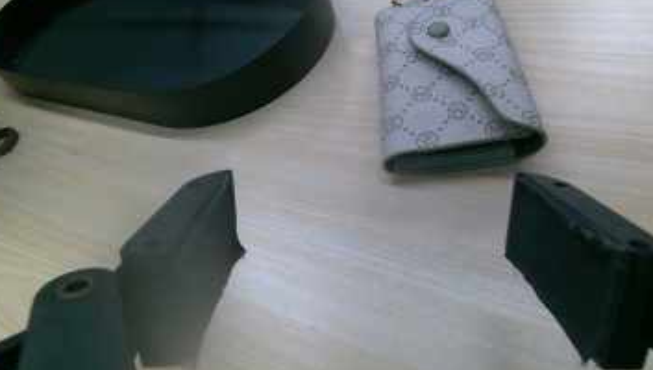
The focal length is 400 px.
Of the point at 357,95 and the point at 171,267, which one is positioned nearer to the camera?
the point at 171,267

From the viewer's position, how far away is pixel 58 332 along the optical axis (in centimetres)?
5.4

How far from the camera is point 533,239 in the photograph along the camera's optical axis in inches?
3.52

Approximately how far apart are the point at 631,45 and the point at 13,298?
322 mm

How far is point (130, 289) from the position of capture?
6.6cm

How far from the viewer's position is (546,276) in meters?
0.085

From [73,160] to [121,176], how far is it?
0.145 feet

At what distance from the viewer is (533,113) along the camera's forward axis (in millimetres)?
153

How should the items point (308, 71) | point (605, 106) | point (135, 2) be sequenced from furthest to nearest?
point (135, 2)
point (308, 71)
point (605, 106)

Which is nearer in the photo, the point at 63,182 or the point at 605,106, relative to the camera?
the point at 605,106

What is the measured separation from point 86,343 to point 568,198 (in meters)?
0.087

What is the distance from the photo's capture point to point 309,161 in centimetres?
19.8

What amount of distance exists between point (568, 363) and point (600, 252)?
8.0cm

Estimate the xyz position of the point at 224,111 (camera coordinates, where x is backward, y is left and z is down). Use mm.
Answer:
(-223, 56, -41)

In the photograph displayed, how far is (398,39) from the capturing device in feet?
0.650

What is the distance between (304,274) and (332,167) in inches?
2.10

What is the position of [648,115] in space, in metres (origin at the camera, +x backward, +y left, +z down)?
(-0.165, -0.137, -0.029)

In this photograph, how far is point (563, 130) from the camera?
17.2 centimetres

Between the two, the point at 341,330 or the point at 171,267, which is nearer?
the point at 171,267

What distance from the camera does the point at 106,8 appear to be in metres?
0.352

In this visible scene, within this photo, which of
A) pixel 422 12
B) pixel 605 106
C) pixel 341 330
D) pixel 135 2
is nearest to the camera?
pixel 341 330

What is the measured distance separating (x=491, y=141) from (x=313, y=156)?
0.083m

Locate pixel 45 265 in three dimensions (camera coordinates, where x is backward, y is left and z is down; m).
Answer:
(-0.204, 0.140, 0.040)
